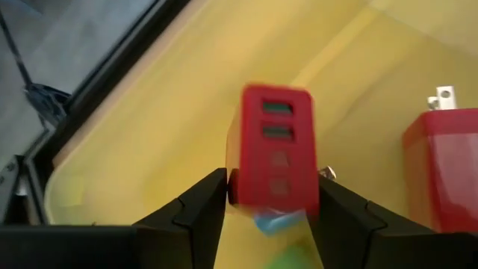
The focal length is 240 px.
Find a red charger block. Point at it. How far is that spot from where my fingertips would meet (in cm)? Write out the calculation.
Where the fingertips would meet: pixel (263, 179), depth ~ 11.0 cm
Red charger block: pixel (271, 165), depth ~ 8.2 cm
Forward = object depth - fingertip depth = 8.2 - 11.0 = -2.8 cm
Right of the fingertips ~ 0.0 cm
Down from the fingertips ~ -0.9 cm
Total distance = sqrt(forward**2 + right**2 + down**2) = sqrt((-2.8)**2 + 0.0**2 + (-0.9)**2) = 2.9 cm
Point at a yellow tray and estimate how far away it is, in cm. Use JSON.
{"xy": [370, 52], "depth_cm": 16.2}
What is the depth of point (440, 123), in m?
0.114
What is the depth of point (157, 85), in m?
0.160
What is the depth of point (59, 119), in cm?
24.2
